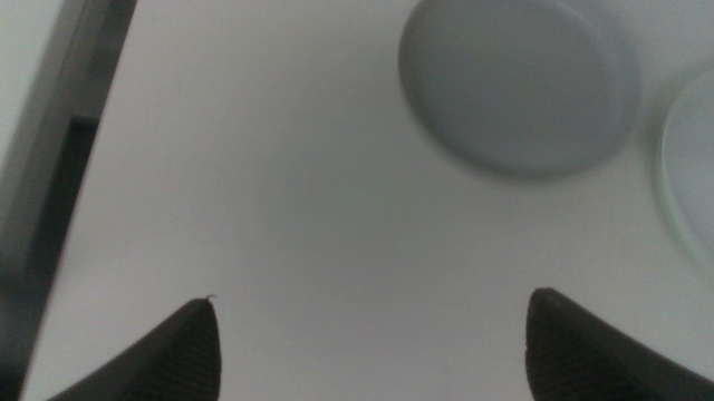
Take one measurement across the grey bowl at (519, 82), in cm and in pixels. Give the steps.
Real span ≈ 19.2 cm
Edge pixels: (403, 89), (640, 89)
Apparent span = 640 − 403 = 237 px
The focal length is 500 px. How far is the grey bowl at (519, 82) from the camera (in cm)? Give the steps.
Depth = focal length × real span / apparent span = 500 × 19.2 / 237 = 40.5 cm
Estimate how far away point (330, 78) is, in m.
0.398
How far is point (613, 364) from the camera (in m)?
0.083
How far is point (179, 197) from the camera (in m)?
0.357
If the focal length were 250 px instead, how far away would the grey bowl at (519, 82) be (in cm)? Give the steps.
Depth = focal length × real span / apparent span = 250 × 19.2 / 237 = 20.3 cm
